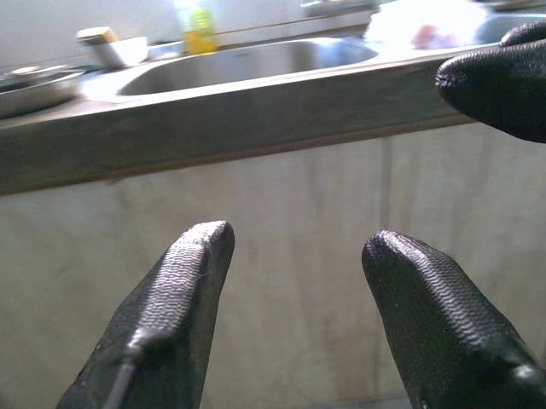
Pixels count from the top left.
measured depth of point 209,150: 440 millimeters.
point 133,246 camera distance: 533 millimeters.
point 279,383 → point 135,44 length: 832 millimeters.
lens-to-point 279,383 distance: 758 millimeters.
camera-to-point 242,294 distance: 599 millimeters.
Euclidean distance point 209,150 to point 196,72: 480 millimeters.
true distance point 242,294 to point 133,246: 197 millimeters.
